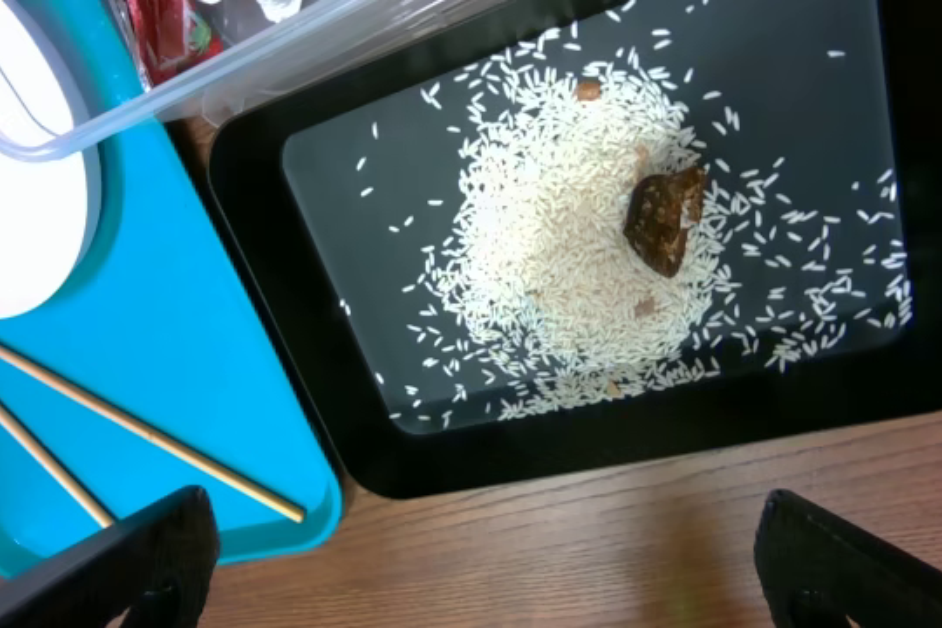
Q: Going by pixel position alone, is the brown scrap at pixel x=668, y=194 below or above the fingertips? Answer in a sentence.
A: In the image, the brown scrap at pixel x=668, y=194 is above the fingertips.
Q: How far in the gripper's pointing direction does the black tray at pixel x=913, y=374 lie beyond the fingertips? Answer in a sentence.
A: Along the tool axis, the black tray sits beyond the tool tip by 13 cm.
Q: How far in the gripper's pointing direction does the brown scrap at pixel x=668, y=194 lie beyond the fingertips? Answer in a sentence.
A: Along the tool axis, the brown scrap at pixel x=668, y=194 sits beyond the tool tip by 14 cm.
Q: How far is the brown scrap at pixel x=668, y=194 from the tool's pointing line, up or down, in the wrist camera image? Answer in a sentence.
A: The up/down offset of the brown scrap at pixel x=668, y=194 from the tool axis, in the gripper's own frame, is 2 cm up.
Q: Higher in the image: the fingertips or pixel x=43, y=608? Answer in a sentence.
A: In the image, the fingertips appear higher than pixel x=43, y=608.
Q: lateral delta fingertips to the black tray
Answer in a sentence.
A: To line the gripper up with the black tray, it needs to move 18 cm right.
